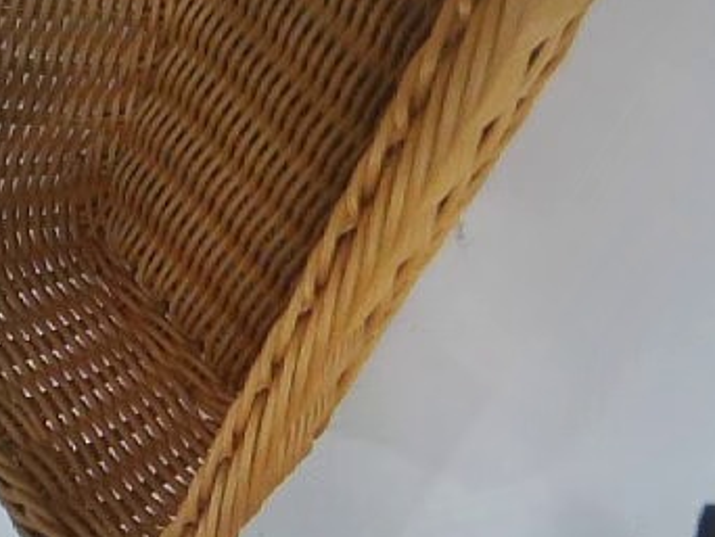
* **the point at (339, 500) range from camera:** 34 cm
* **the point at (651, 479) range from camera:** 28 cm
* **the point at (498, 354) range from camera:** 30 cm
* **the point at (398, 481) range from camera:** 33 cm
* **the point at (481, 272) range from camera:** 30 cm
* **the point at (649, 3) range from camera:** 26 cm
